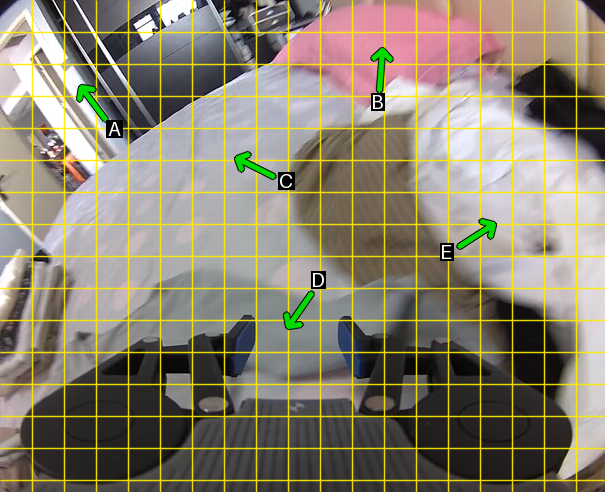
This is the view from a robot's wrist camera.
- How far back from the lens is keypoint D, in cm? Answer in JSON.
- {"result_cm": 31.4}
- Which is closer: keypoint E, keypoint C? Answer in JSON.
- {"result": "keypoint E"}
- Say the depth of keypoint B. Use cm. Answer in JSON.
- {"result_cm": 52.9}
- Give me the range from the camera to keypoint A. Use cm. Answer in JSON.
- {"result_cm": 149.8}
